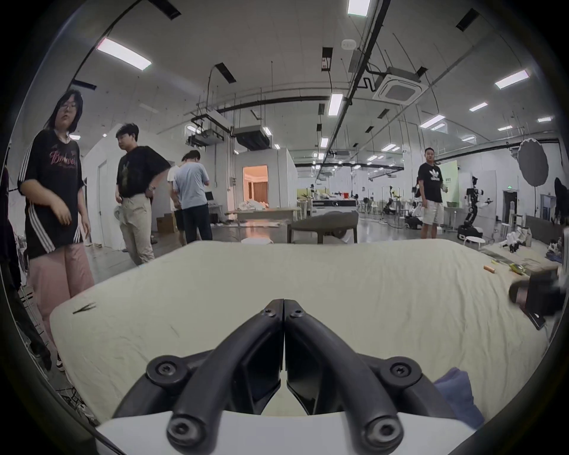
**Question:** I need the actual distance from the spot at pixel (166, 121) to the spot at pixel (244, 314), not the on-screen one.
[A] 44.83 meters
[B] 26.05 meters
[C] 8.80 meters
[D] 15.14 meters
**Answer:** [C] 8.80 meters

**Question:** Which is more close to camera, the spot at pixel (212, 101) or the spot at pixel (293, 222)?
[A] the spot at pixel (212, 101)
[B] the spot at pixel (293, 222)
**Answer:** [B] the spot at pixel (293, 222)

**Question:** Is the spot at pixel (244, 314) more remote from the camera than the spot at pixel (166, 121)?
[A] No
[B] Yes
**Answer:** [A] No

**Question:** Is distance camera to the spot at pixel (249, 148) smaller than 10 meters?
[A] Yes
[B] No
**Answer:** [A] Yes

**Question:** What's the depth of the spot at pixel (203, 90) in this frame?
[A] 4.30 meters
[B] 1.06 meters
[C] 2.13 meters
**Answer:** [A] 4.30 meters

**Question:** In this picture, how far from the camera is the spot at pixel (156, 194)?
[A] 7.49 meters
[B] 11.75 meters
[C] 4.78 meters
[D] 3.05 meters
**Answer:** [C] 4.78 meters

